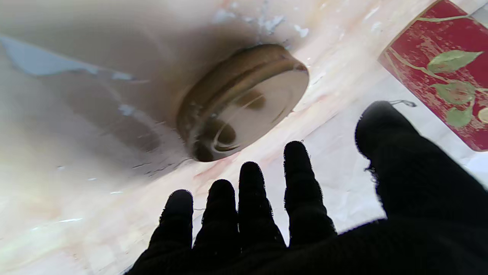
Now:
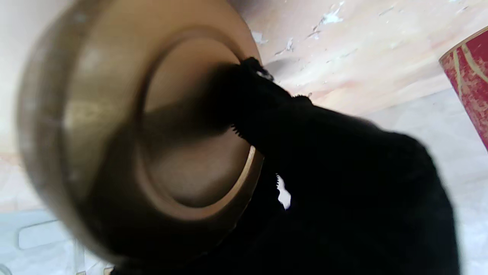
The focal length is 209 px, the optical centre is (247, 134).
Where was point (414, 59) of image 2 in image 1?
[361, 66]
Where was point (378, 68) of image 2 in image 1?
[339, 80]
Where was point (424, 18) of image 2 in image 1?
[360, 44]
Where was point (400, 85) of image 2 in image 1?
[356, 84]
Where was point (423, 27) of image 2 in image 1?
[361, 48]
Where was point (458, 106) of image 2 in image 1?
[403, 83]
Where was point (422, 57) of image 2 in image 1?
[366, 62]
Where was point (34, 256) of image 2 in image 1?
out of view
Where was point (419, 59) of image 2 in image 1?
[364, 64]
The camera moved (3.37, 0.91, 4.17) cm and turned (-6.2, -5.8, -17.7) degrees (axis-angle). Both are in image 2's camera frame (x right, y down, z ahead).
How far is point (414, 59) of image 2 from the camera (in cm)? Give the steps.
In image 1: (361, 66)
Lens distortion: small
Without the rotation = (361, 66) rotated by (6.2, 5.8, 17.7) degrees = (416, 81)
Parallax in y = 81 − 59 = 22 px
Pixels from centre = 81 − 134 = -53 px
Depth = (focal length × move down − pixels from centre × move ahead) / parallax = (209 × 0.91 − (-53) × 4.17) / 22 = (190.19 − (-221.01)) / 22 = 411.2 / 22 = 18.7 cm
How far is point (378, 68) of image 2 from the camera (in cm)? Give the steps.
In image 1: (339, 80)
Lens distortion: small
Without the rotation = (339, 80) rotated by (6.2, 5.8, 17.7) degrees = (385, 89)
Parallax in y = 89 − 68 = 21 px
Pixels from centre = 89 − 134 = -45 px
Depth = (focal length × move down − pixels from centre × move ahead) / parallax = (209 × 0.91 − (-45) × 4.17) / 21 = (190.19 − (-187.65)) / 21 = 377.84 / 21 = 18.0 cm
